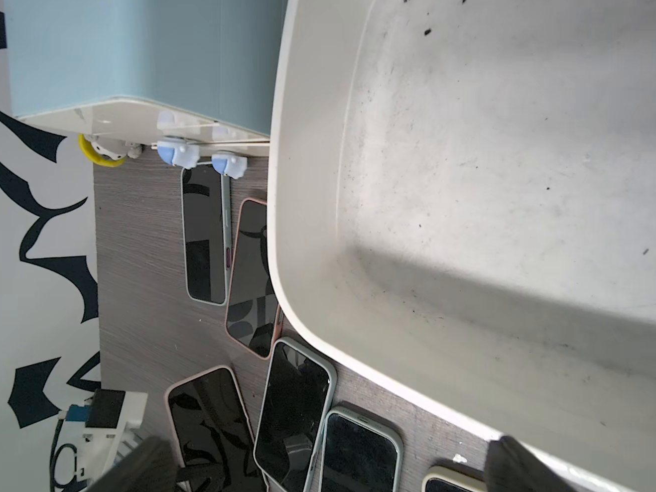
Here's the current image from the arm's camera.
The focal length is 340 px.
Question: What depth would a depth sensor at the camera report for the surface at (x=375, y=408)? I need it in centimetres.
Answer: 29.4 cm

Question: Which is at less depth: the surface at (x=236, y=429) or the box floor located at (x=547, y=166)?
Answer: the box floor located at (x=547, y=166)

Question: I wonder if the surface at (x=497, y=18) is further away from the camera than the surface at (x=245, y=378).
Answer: no

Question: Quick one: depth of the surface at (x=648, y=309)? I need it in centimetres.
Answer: 17.8 cm

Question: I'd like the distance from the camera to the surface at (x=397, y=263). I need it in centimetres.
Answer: 26.1 cm

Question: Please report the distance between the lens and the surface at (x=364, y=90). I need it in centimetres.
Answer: 26.2 cm

